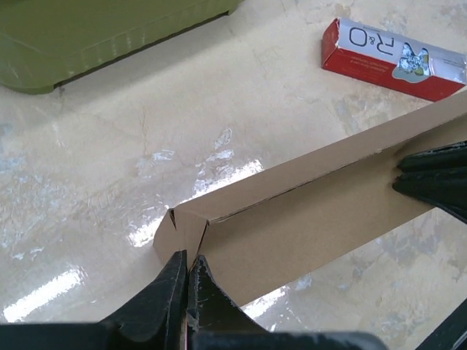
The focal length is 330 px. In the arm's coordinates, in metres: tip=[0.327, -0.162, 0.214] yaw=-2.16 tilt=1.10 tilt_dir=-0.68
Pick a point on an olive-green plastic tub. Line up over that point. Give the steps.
Olive-green plastic tub: at (29, 45)
Going straight down, the gripper lands at: (165, 274)
Error right in the picture ≈ -0.122 m
Error up in the picture ≈ 0.178 m
Picture right, in the arm's axes = (cos(yaw), sin(yaw)) = (cos(-2.16), sin(-2.16)) = (-0.556, -0.831)
Picture up, in the arm's axes = (-sin(yaw), cos(yaw)) = (0.831, -0.556)
Move = error right · picture right + error up · picture up = -0.122 · (-0.556, -0.831) + 0.178 · (0.831, -0.556) = (0.216, 0.002) m
New position = tip + move = (0.327, -0.162) + (0.216, 0.002) = (0.543, -0.160) m
Length of the move = √(0.216² + 0.002²) = 0.216 m
Already lined up (within 0.02 m)? 0.216 ≥ 0.02, so no
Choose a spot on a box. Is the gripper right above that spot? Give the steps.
Box: at (367, 54)
Going straight down, the gripper lands at: (165, 274)
Error right in the picture ≈ 0.235 m
Error up in the picture ≈ 0.262 m
Picture right, in the arm's axes = (cos(yaw), sin(yaw)) = (cos(-2.16), sin(-2.16)) = (-0.556, -0.831)
Picture up, in the arm's axes = (-sin(yaw), cos(yaw)) = (0.831, -0.556)
Move = error right · picture right + error up · picture up = 0.235 · (-0.556, -0.831) + 0.262 · (0.831, -0.556) = (0.087, -0.341) m
New position = tip + move = (0.327, -0.162) + (0.087, -0.341) = (0.414, -0.503) m
Length of the move = √(0.087² + (-0.341)²) = 0.352 m
Lined up (within 0.02 m)? 0.352 ≥ 0.02, so no
